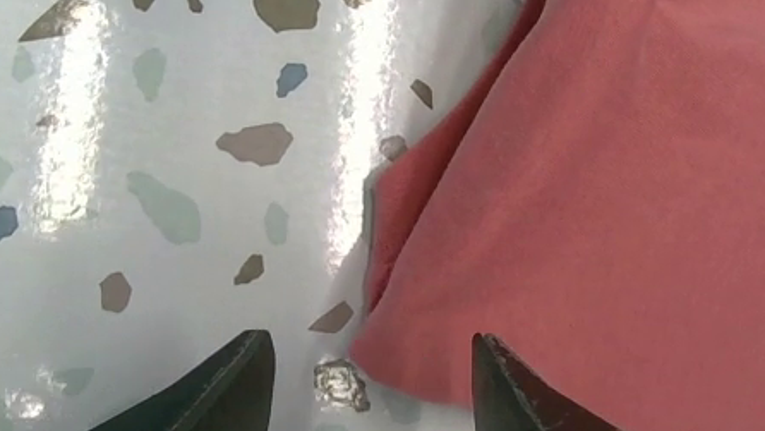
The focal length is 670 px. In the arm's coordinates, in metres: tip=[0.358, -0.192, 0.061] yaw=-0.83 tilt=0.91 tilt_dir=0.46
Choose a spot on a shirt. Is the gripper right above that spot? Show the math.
Shirt: pixel (705, 162)
Where the gripper would land: (318, 323)
Offset right in the picture: about 0.119 m
Offset up in the picture: about 0.050 m
Picture right, in the arm's axes = (cos(yaw), sin(yaw)) = (cos(-0.83), sin(-0.83)) = (0.675, -0.738)
Picture up, in the arm's axes = (-sin(yaw), cos(yaw)) = (0.738, 0.675)
Move = offset right * picture right + offset up * picture up = 0.119 * (0.675, -0.738) + 0.050 * (0.738, 0.675) = (0.117, -0.054) m
Goal = tip + move = (0.358, -0.192) + (0.117, -0.054) = (0.475, -0.246) m
Length of the move = sqrt(0.117^2 + (-0.054)^2) = 0.129 m
Lined up (within 0.02 m)? 0.129 >= 0.02, so no
